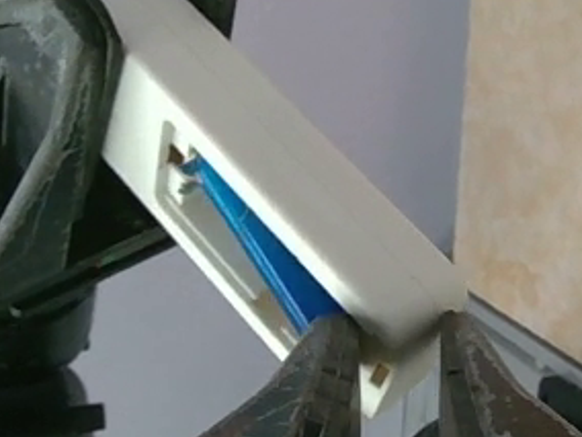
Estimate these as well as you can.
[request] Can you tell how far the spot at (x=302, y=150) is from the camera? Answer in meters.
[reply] The spot at (x=302, y=150) sits about 0.153 m away.
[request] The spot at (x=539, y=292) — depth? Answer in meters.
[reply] That's 0.574 m.
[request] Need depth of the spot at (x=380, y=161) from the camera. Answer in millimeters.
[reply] I'd say 723 mm.
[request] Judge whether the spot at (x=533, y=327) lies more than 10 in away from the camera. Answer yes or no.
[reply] yes
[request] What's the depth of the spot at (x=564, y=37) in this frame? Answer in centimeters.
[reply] The depth is 53.2 cm.
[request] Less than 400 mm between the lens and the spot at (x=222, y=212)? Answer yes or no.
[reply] yes
